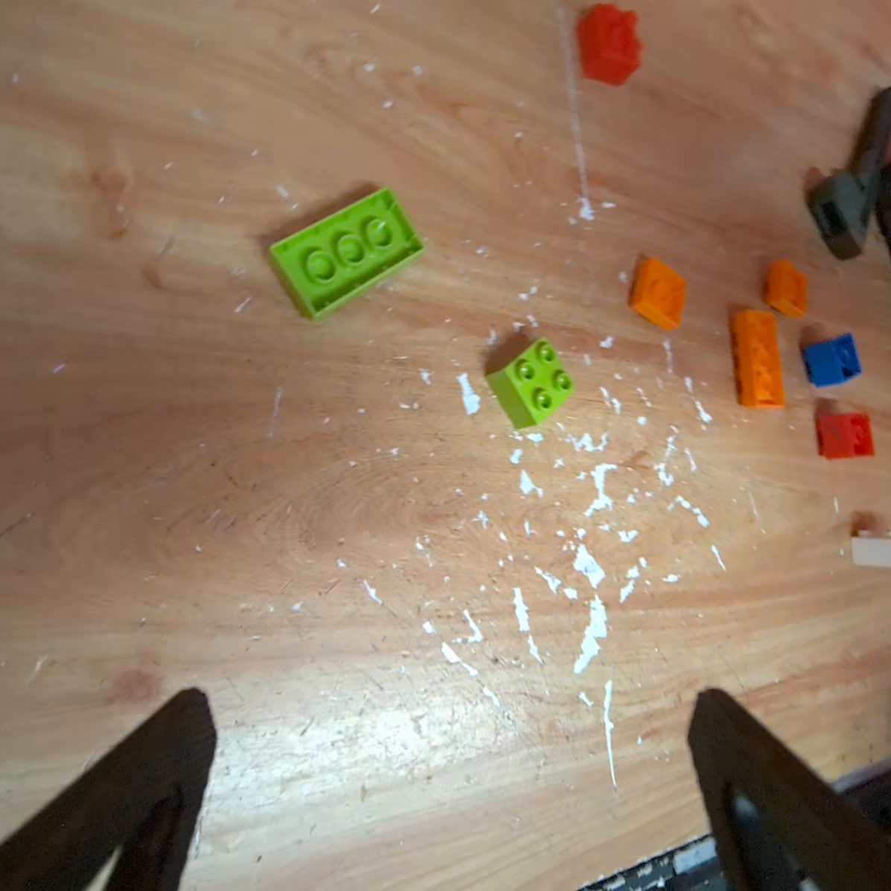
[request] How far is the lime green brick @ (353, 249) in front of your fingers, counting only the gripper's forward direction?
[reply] Roughly 174 millimeters.
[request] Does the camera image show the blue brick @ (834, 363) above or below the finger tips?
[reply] Above.
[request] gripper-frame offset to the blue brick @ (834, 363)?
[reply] Right: 288 millimeters / down: 38 millimeters / forward: 291 millimeters.
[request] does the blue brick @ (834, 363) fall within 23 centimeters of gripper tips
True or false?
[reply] false
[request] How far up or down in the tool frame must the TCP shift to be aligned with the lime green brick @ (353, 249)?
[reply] Up: 55 millimeters.
